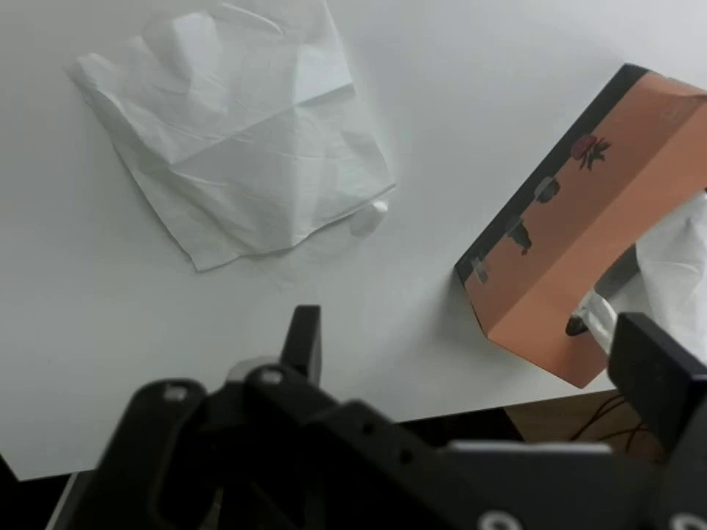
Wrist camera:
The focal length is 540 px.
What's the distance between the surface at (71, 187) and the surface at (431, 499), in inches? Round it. 20 in
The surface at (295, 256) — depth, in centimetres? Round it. 54 cm
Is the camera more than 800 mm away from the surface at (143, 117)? No
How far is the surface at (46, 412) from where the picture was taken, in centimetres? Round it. 62 cm
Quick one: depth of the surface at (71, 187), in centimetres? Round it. 49 cm
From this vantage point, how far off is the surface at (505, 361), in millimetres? 623 mm
